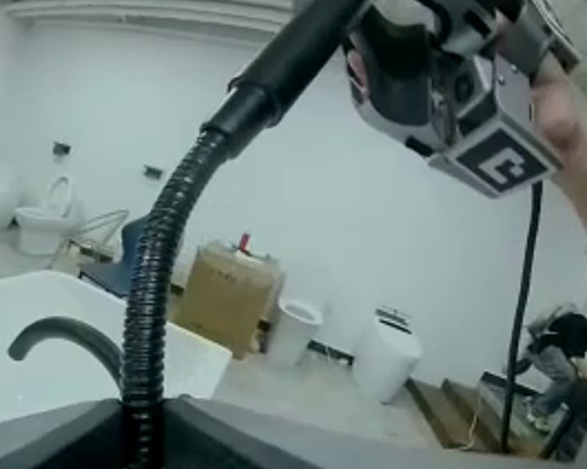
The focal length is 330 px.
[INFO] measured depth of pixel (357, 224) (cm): 313
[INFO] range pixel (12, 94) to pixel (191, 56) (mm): 2266
